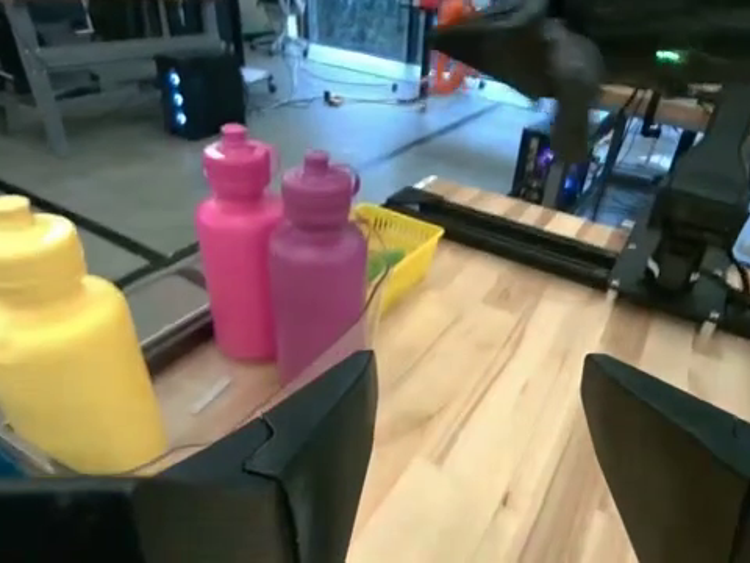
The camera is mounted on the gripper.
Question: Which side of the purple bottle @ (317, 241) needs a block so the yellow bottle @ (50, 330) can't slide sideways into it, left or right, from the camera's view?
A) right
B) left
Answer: B

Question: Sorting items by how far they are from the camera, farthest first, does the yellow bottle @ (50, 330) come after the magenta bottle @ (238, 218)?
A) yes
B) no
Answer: A

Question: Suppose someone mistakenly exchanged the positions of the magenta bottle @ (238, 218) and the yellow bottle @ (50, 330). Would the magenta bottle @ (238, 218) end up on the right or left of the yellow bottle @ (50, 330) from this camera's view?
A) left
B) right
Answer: A

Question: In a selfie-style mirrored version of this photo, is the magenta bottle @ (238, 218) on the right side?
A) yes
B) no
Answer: A

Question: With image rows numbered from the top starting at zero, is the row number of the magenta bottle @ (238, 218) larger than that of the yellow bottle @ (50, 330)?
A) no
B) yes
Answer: A

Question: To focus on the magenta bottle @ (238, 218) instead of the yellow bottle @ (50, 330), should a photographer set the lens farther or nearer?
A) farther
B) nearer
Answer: A

